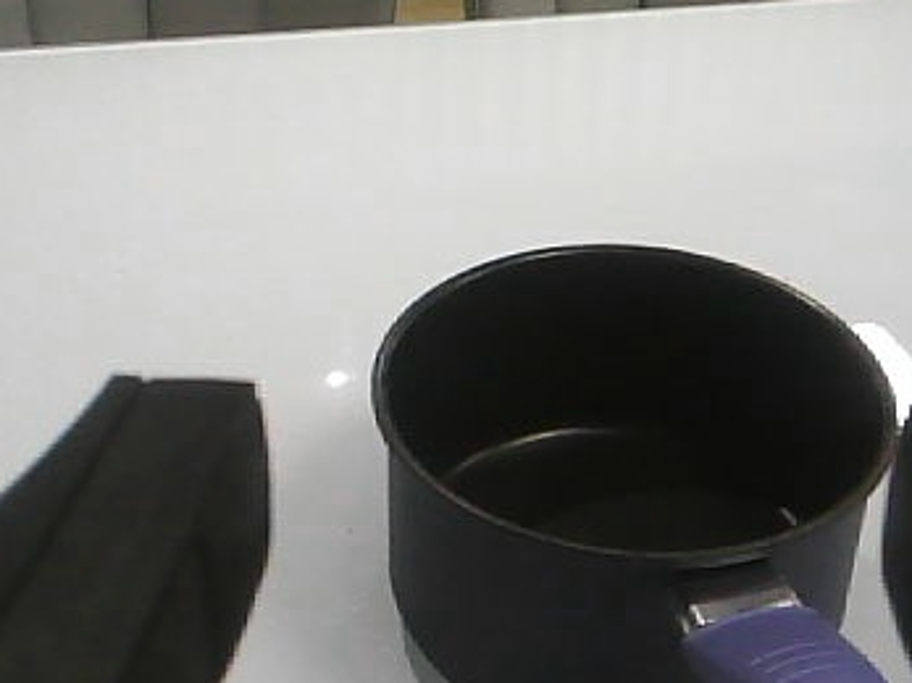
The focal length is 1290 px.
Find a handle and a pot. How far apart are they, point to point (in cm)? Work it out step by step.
Handle: at (779, 663), depth: about 31.5 cm
Pot: at (639, 440), depth: about 50.7 cm
Difference across the image: about 2.9 cm
Depth difference = 50.7 - 31.5 = 19.2 cm
Distance = sqrt(difference across the image^2 + depth difference^2) = sqrt(2.9^2 + 19.2^2) = 19.4 cm
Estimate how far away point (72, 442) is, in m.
0.104
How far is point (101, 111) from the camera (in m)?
0.775
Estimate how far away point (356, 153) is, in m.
0.749
